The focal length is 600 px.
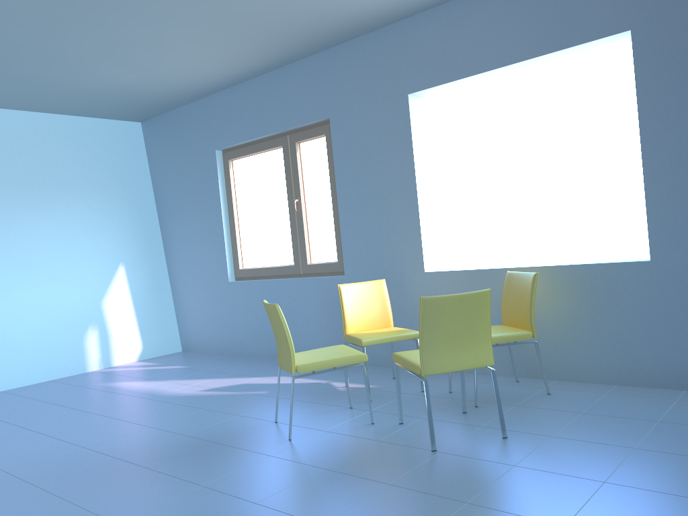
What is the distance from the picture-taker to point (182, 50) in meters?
4.38

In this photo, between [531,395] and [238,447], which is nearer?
[238,447]

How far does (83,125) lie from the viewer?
5995 mm

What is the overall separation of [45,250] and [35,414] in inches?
73.9

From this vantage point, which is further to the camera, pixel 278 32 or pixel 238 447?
pixel 278 32

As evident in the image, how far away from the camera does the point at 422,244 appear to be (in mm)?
4251

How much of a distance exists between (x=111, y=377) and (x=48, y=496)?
276 centimetres

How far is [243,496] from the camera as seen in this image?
2.38m

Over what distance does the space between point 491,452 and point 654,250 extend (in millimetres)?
1531

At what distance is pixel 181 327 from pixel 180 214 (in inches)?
47.0

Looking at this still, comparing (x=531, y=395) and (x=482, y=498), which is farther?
(x=531, y=395)

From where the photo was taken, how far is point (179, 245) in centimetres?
621

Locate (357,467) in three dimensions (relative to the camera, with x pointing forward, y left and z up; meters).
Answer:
(2.57, -0.06, -0.91)

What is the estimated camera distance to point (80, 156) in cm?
591

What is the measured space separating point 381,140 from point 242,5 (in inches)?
52.7

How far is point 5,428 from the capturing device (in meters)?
3.83

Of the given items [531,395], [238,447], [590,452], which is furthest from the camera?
[531,395]

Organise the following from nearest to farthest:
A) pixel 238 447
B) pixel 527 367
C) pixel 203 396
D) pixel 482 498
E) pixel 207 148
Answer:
1. pixel 482 498
2. pixel 238 447
3. pixel 527 367
4. pixel 203 396
5. pixel 207 148

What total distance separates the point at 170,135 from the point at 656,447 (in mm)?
5220

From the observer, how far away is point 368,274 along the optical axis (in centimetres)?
458

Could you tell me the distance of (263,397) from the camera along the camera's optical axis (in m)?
3.98

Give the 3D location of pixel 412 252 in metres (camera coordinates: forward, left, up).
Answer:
(4.30, -0.50, 0.04)

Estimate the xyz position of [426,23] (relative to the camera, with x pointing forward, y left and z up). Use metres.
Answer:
(4.07, -0.57, 1.61)
